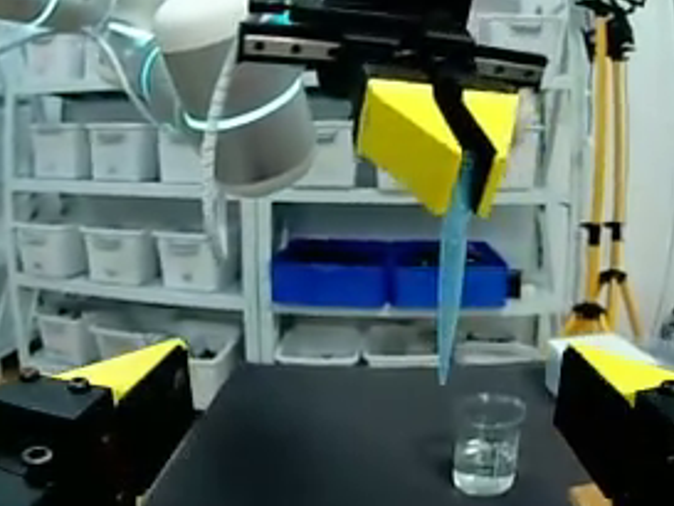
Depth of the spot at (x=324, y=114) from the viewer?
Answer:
It's roughly 2.223 metres from the lens.
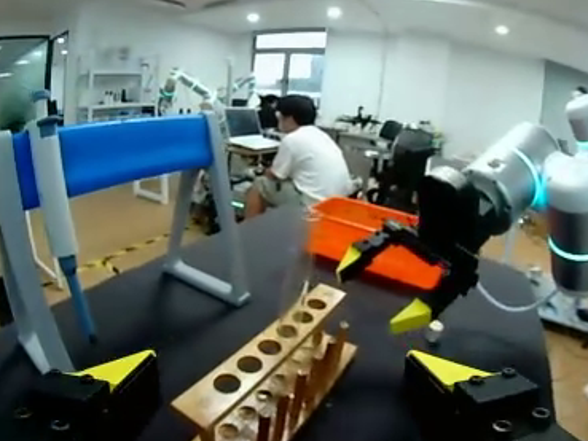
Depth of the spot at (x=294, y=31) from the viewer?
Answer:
It's roughly 5.480 metres from the lens.
